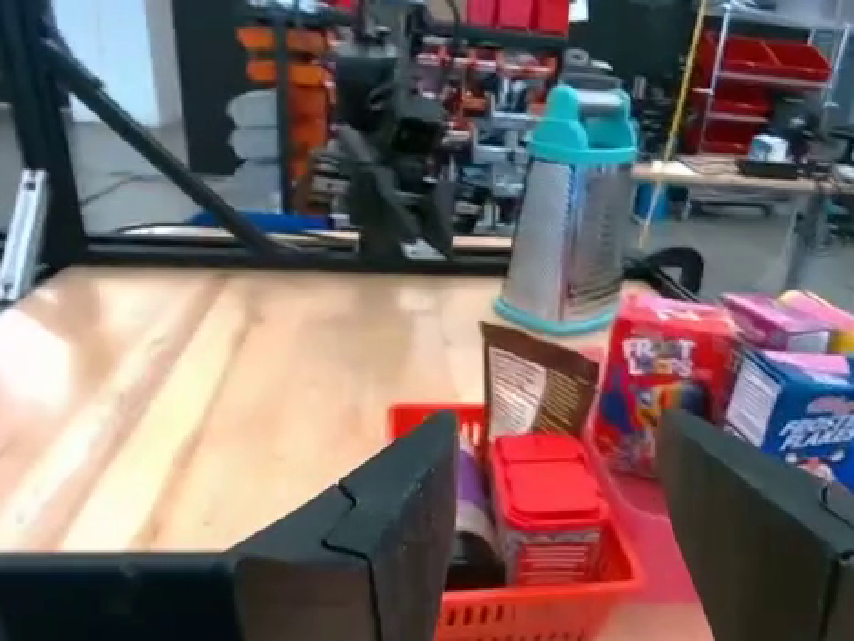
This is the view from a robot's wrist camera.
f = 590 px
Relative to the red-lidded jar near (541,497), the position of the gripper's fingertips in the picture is higher.
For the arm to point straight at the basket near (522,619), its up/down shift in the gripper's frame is 15.7 centimetres down.
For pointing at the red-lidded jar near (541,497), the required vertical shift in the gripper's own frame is down.
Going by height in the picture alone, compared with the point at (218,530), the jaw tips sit higher.
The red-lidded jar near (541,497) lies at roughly 26.3 centimetres from the camera.
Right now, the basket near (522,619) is 18.8 centimetres from the gripper tips.
